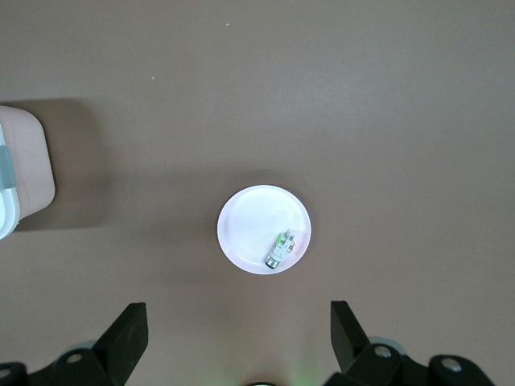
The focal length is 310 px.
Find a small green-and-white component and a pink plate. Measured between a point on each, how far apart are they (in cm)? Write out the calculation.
Small green-and-white component: at (281, 248), depth ~ 60.3 cm
Pink plate: at (250, 214), depth ~ 61.8 cm
Gap in the image plane ~ 8.9 cm
Depth gap = 61.8 - 60.3 = 1.5 cm
Total distance = sqrt(gap in the image plane**2 + depth gap**2) = sqrt(8.9**2 + 1.5**2) = 9.0 cm
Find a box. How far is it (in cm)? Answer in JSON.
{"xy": [24, 169], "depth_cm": 52.2}
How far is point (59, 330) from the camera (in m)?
0.690
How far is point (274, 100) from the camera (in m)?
0.578
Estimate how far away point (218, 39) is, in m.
0.558
